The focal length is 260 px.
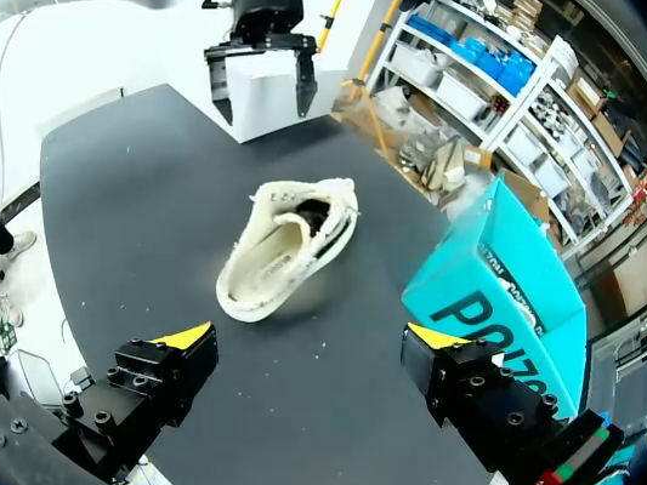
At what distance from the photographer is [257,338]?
11.19 inches

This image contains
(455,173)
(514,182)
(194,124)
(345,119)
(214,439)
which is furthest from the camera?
(345,119)

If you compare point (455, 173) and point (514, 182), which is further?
point (455, 173)

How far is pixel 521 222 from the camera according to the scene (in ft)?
1.37

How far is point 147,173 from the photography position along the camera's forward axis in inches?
13.68

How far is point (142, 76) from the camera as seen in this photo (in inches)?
29.93

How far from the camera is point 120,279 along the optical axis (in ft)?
0.83

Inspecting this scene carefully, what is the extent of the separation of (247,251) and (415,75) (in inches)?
86.22

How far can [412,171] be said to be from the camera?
175.4cm

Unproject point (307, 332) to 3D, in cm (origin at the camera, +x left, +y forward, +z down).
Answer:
(1.9, 30.9, 11.4)

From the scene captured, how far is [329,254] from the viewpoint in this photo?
12.57 inches

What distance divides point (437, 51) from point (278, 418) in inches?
100.65

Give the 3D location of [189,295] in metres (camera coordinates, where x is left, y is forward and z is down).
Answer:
(0.164, 0.282, 0.066)

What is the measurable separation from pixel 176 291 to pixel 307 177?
29.9 cm

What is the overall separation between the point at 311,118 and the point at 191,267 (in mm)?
463

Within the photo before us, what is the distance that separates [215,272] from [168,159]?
9.46 inches

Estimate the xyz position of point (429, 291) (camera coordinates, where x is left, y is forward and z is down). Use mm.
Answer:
(-148, 333, 69)

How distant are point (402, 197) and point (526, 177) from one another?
1.82m

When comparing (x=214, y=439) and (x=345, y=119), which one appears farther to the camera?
(x=345, y=119)

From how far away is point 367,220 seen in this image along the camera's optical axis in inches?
17.74

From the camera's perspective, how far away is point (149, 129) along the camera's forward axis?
1.317 feet

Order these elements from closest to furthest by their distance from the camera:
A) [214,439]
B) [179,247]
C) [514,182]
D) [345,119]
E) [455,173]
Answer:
[214,439]
[179,247]
[514,182]
[455,173]
[345,119]

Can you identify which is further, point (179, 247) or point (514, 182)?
point (514, 182)
